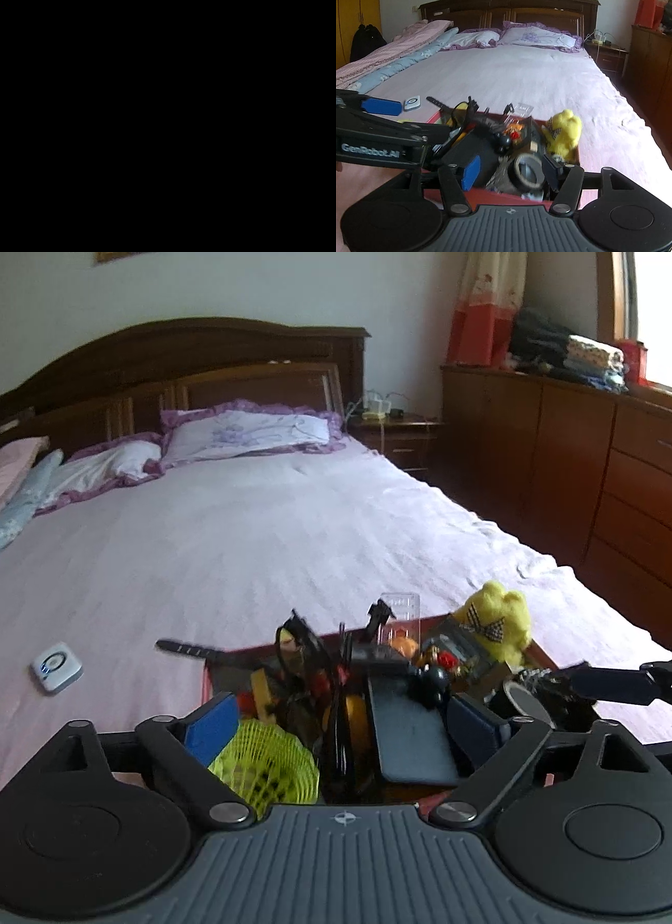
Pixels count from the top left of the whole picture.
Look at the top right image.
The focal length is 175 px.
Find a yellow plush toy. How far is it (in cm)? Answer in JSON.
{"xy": [564, 134], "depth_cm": 25.6}
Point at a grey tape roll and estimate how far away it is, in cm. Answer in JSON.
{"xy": [528, 173], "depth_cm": 19.0}
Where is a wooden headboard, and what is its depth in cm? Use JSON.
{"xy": [509, 2], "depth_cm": 157.2}
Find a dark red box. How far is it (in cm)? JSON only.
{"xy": [504, 196], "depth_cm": 18.4}
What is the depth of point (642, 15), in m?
1.21
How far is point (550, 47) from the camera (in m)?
1.33
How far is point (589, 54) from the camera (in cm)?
141.7
